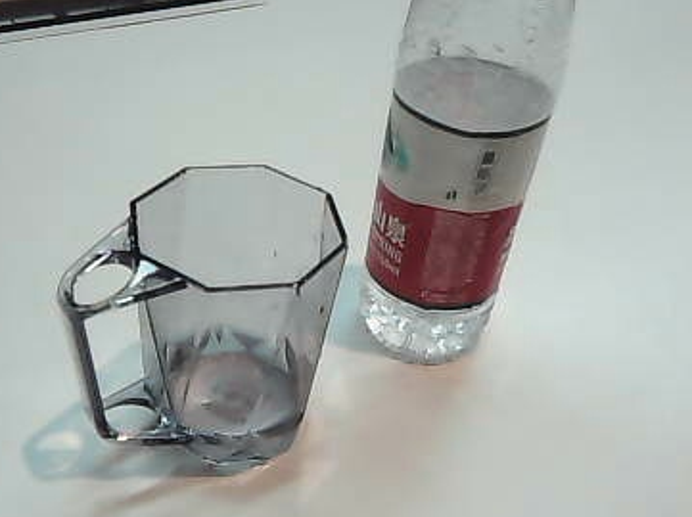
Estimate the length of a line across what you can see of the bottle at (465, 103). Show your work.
Real size ≈ 6.0 cm
Edges: (395, 86), (546, 124)
Apparent size = √((546 − 395)² + (124 − 86)²) = 156 px
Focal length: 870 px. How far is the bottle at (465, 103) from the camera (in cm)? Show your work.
Depth = focal length × real size / apparent size = 870 × 6.0 / 156 = 33.5 cm
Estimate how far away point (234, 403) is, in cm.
33.5
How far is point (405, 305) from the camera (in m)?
0.40
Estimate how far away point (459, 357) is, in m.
0.42
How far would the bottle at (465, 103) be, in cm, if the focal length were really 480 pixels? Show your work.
Depth = focal length × real size / apparent size = 480 × 6.0 / 156 = 18.5 cm
